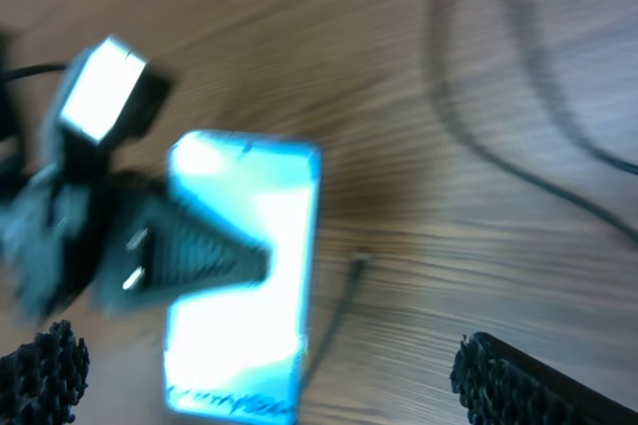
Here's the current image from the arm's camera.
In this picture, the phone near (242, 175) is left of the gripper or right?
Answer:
left
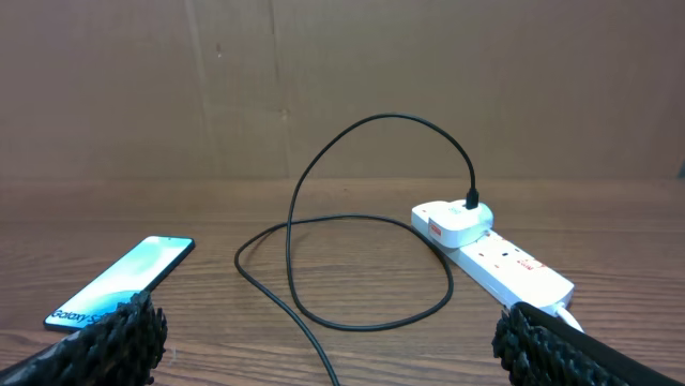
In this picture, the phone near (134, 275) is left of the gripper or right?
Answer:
left
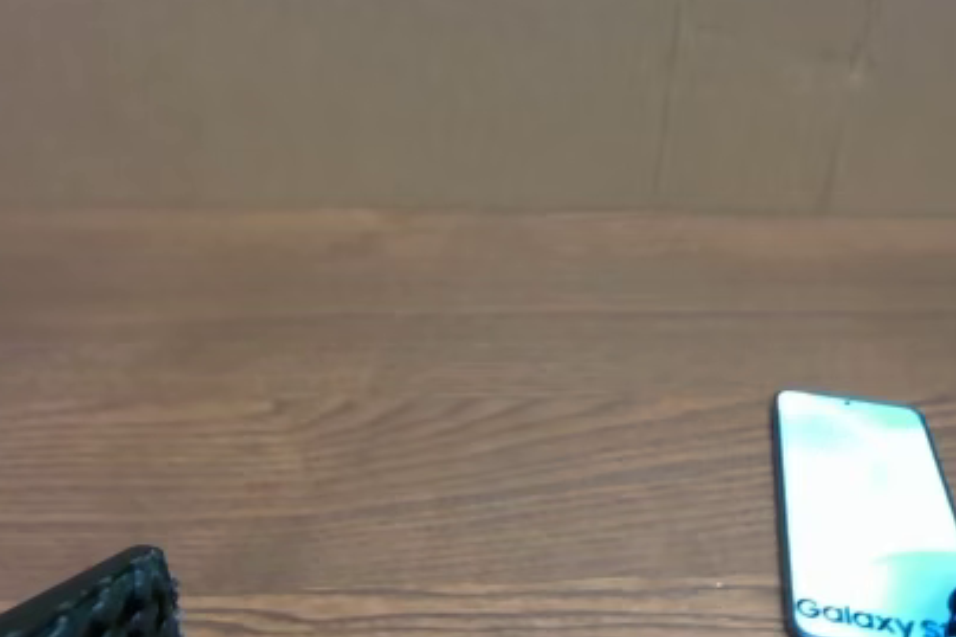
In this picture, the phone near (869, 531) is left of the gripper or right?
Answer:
right
